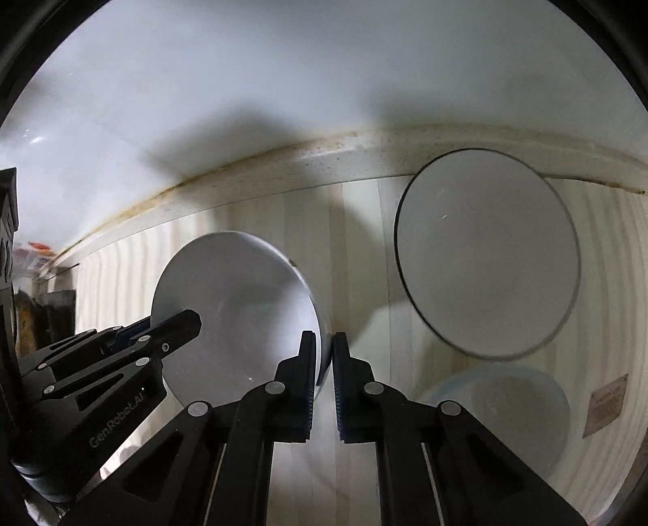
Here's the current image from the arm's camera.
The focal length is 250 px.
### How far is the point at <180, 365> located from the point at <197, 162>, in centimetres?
~13.8 centimetres

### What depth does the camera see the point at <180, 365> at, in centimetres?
~13.0 centimetres

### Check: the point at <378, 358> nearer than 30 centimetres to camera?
Yes

